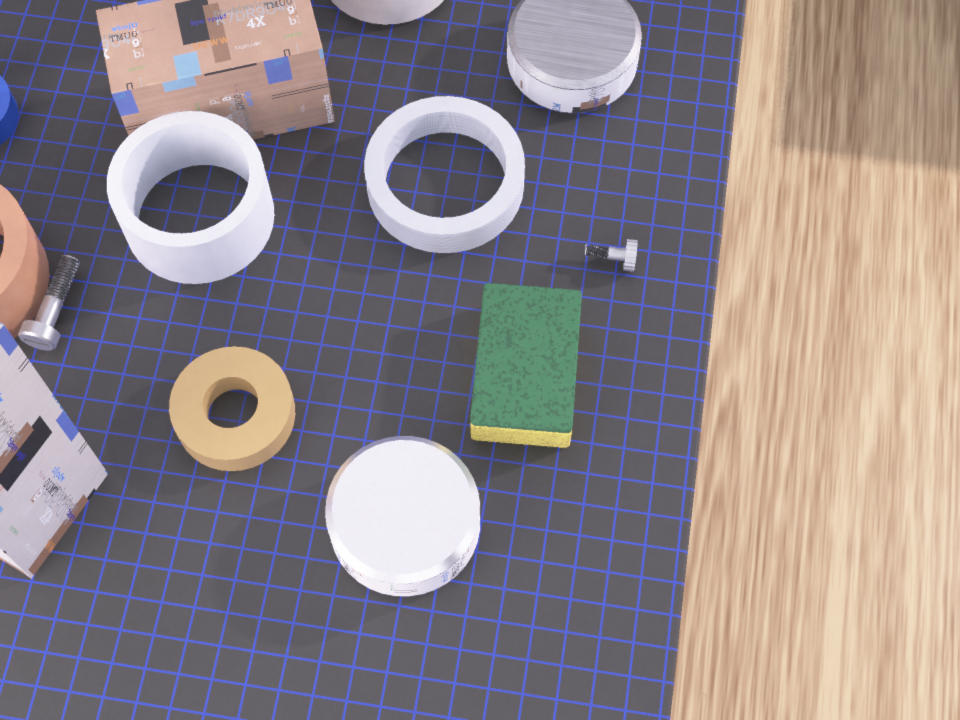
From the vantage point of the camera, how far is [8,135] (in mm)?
943

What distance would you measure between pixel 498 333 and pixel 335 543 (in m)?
0.155

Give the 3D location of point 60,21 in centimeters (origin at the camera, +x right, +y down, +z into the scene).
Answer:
(-27.9, -22.5, 98.1)

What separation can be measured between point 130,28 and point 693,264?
0.368 m

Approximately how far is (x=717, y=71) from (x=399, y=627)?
1.371 ft

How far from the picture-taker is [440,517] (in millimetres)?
805

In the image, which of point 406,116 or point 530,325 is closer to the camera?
point 530,325

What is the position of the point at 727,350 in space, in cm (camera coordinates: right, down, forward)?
(28.0, -1.1, 167.2)

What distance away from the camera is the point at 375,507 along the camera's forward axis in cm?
80.7

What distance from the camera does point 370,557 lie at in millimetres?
796

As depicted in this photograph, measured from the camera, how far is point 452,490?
0.811 m

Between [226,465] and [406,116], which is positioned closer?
[226,465]

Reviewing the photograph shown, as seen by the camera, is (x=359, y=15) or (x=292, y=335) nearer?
(x=292, y=335)

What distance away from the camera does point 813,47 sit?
183.8 centimetres

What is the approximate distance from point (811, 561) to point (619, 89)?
786 millimetres

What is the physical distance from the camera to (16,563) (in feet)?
2.625

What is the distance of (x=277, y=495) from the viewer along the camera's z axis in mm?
847
